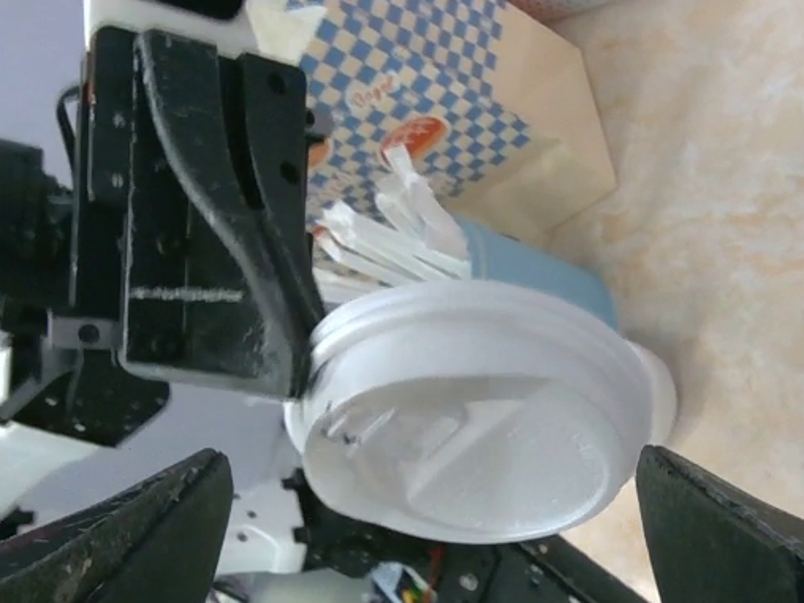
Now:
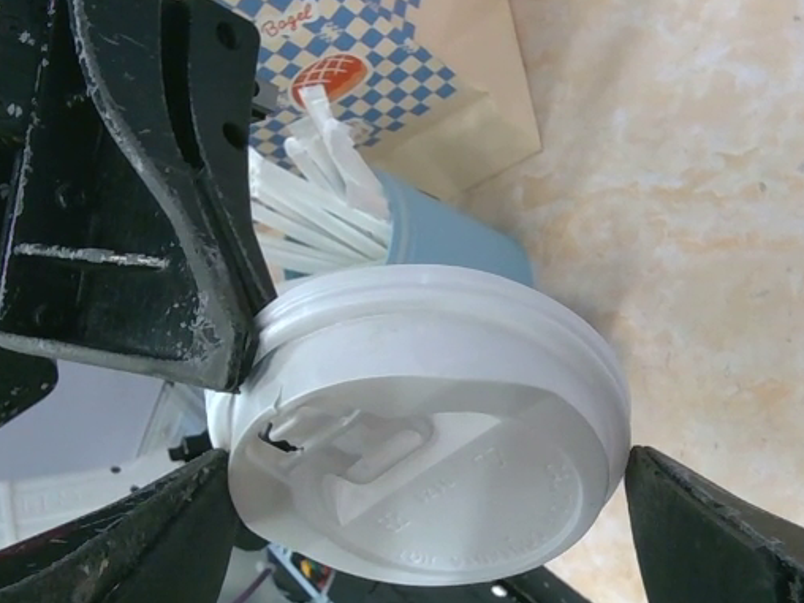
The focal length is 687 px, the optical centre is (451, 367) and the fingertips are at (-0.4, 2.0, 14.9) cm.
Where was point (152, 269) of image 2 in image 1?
[230, 303]
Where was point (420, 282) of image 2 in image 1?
[443, 295]
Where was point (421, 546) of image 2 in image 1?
[475, 511]
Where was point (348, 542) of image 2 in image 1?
[415, 512]
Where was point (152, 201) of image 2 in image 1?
[223, 247]
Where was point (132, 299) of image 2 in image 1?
[220, 328]
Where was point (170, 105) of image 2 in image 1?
[233, 156]
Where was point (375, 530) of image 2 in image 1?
[436, 501]
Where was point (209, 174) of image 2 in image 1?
[269, 215]
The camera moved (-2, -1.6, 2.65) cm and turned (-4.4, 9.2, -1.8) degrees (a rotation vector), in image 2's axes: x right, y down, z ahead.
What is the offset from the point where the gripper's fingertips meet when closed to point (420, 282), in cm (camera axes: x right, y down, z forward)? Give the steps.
Match in image 1: (443, 295)
Lens distortion: small
With the camera's turn undone = (443, 295) rotated by (4.4, -9.2, 1.8) degrees = (334, 238)
Disparity in x = 334 - 420 = -86 px
Pixels from centre = 334 - 451 = -117 px
Depth = (focal length · move right - pixels from centre · move ahead) / disparity = (687 · (-2) - (-117) · 2.65) / (-86) = (-1374 - (-310.05)) / (-86) = -1063.95 / (-86) = 12.4 cm
Right of the camera = (x - centre x) · depth / focal length = (420 - 451) · 12.4 / 687 = -0.6 cm
Down from the camera = (y - centre y) · depth / focal length = (282 - 367) · 12.4 / 687 = -1.5 cm
From the fingertips = (right, down, depth) - fingertips = (-0.6, -1.5, 12.4) - (-0.4, 2.0, 14.9) = (-0.2, -3.5, -2.5) cm
Between the fingers? no
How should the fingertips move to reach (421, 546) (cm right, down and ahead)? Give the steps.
Match in image 1: (475, 511)
Lens distortion: small
With the camera's turn undone = (475, 511) rotated by (4.4, -9.2, 1.8) degrees = (361, 456)
Disparity in y = 456 - 546 = -90 px
Pixels from centre = 456 - 367 = 89 px
Depth = (focal length · move down - pixels from centre · move ahead) / disparity = (687 · (-1.6) - 89 · 2.65) / (-90) = (-1099.2 - 235.85) / (-90) = -1335.05 / (-90) = 14.8 cm
Right of the camera = (x - centre x) · depth / focal length = (421 - 451) · 14.8 / 687 = -0.6 cm
Down from the camera = (y - centre y) · depth / focal length = (546 - 367) · 14.8 / 687 = 3.9 cm
From the fingertips = (right, down, depth) - fingertips = (-0.6, 3.9, 14.8) - (-0.4, 2.0, 14.9) = (-0.2, 1.9, -0.1) cm
Between the fingers? maybe
